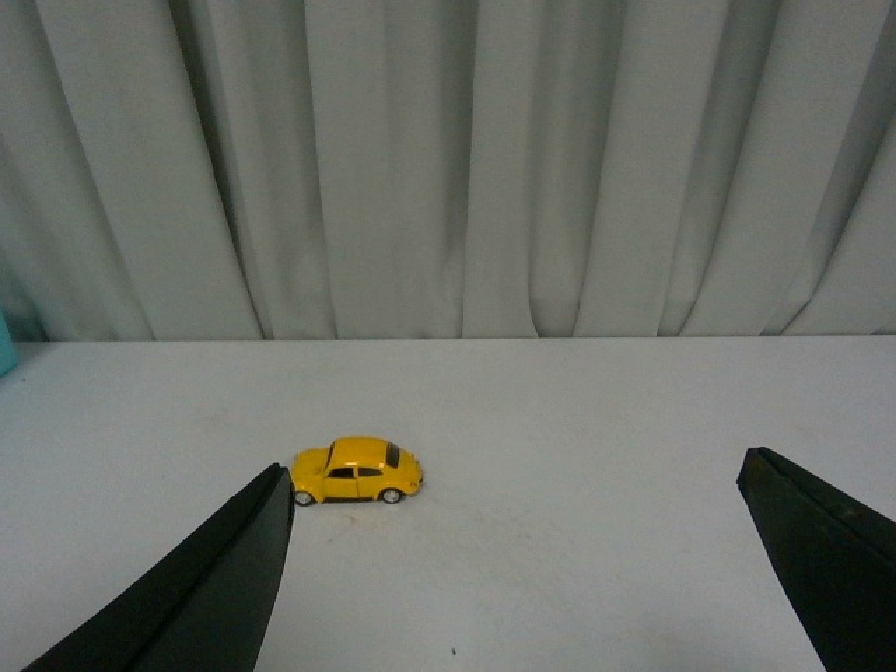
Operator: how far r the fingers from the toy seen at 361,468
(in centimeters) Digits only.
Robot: 33.0
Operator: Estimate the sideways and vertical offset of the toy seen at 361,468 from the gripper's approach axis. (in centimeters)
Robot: left: 7.3 / down: 21.8
